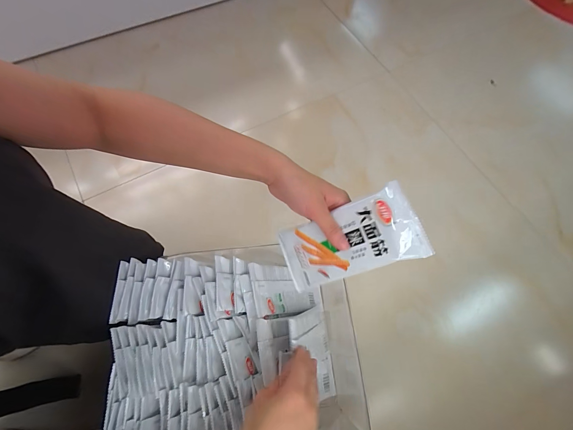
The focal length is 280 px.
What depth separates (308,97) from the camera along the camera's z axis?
0.701m

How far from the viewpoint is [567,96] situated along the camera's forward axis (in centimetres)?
90.5

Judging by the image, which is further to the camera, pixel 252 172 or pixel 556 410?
pixel 556 410

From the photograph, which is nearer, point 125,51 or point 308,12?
point 125,51

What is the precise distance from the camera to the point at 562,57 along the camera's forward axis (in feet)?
2.775

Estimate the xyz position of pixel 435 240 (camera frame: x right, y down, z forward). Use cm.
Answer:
(30.4, 5.1, 57.3)

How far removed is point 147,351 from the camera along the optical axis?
338mm

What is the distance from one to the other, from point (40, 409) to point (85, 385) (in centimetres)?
5.6

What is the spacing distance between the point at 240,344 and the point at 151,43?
2.628 feet

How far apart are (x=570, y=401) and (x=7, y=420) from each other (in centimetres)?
86.7

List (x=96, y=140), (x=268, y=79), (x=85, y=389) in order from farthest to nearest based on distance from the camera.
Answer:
(x=268, y=79) > (x=85, y=389) > (x=96, y=140)

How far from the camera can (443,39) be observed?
78.2 cm

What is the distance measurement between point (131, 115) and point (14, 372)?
46.5cm

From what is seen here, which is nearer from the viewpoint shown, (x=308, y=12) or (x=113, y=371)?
(x=113, y=371)

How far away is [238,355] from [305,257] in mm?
154

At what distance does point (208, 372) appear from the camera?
34.5 centimetres

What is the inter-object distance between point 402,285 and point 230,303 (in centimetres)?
31.3

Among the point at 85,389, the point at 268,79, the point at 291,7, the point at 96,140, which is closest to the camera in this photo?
the point at 96,140

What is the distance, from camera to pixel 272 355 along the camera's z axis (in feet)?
1.208

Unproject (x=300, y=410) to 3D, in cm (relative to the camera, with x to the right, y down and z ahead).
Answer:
(1.3, 19.0, 27.3)

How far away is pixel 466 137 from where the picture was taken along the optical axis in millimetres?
652

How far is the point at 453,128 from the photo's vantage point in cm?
66.3

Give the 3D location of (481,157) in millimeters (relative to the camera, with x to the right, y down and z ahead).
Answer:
(440, -129, 632)
